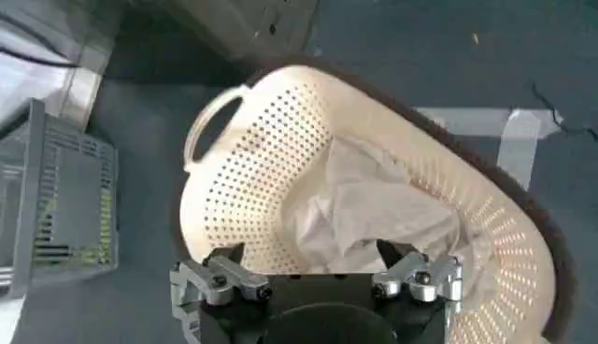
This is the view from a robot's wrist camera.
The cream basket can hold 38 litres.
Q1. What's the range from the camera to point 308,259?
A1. About 0.463 m

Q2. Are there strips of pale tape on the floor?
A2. Yes, there are pale strips of tape on the dark floor.

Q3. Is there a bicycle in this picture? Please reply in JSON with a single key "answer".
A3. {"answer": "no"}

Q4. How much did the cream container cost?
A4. I can't tell the price of the cream container from the photo.

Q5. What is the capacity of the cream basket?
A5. 38 litres

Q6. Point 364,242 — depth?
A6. About 0.423 m

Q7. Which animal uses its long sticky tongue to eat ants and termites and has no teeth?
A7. The giant anteater eats ants and termites that way.

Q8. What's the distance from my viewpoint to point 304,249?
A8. About 0.462 m

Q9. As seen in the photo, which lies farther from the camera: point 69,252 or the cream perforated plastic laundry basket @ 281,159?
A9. Point 69,252

